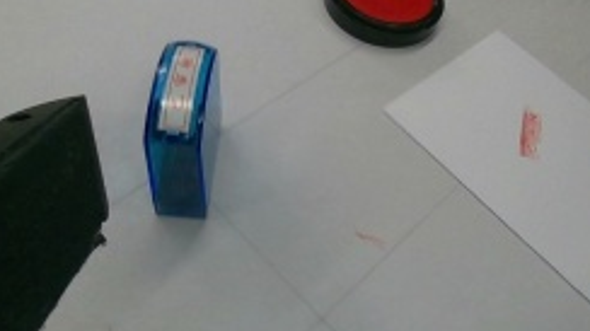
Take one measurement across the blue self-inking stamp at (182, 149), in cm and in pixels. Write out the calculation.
Real size ≈ 6.8 cm
Endpoints: (182, 42), (182, 216)
Apparent size = 216 - 42 = 174 px
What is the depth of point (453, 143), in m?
0.260
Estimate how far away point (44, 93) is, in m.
0.235
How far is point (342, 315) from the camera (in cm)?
20.3
